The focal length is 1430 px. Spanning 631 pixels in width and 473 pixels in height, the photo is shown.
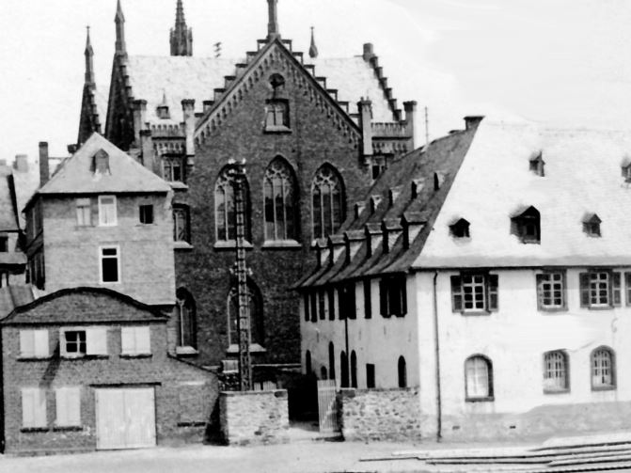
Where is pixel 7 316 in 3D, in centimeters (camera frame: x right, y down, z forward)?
(-1234, 320, 5705)

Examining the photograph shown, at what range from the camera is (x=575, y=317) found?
2385 inches

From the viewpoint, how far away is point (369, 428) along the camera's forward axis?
5690 cm

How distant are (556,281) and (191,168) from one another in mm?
25938

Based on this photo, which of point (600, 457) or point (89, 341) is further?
point (89, 341)

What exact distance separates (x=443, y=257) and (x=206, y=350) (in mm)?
23332

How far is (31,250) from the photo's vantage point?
7670 centimetres

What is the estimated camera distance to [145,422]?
189ft

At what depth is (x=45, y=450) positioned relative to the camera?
185 feet

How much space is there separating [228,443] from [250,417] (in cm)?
136

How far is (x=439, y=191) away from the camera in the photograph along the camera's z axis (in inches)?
2483

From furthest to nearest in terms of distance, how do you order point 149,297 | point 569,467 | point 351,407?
1. point 149,297
2. point 351,407
3. point 569,467

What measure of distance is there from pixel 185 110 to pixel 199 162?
2.97 m

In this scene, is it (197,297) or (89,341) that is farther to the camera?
(197,297)

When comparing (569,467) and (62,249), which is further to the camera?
(62,249)

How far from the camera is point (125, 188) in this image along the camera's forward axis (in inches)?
2602

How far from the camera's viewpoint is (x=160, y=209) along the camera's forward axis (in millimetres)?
67295

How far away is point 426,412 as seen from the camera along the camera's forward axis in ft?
190

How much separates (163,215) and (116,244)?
2601mm

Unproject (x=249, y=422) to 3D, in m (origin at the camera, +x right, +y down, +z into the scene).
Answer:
(-2.61, 7.37, 56.54)

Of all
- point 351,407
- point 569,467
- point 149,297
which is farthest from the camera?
point 149,297

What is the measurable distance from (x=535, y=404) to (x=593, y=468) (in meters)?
11.8

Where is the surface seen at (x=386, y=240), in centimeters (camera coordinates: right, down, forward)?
(314, 17, 6373)
